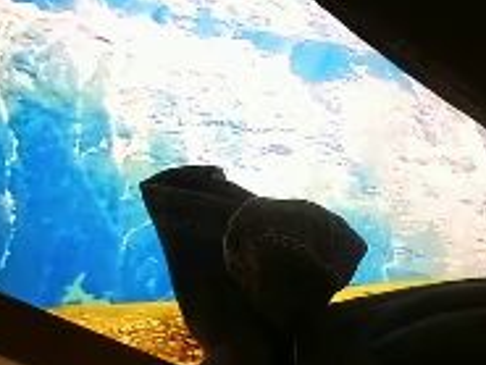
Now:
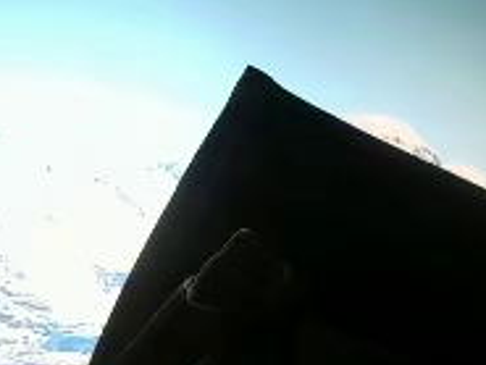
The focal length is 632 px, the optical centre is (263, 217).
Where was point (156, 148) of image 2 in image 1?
out of view
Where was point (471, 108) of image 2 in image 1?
out of view
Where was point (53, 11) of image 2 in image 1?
out of view
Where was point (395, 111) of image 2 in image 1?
out of view
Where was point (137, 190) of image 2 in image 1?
out of view
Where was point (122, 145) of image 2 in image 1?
out of view
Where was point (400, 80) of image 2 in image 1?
out of view
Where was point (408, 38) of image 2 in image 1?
out of view
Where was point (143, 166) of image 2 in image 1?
out of view
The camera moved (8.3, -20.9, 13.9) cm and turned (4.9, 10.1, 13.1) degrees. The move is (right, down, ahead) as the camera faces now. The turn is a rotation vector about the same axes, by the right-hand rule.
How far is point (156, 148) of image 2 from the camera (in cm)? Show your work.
Match in image 1: out of view, so can't triangulate
Depth by eye ≈ 38.9 cm
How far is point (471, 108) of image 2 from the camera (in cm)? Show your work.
Match in image 1: out of view, so can't triangulate
Depth by eye ≈ 44.9 cm
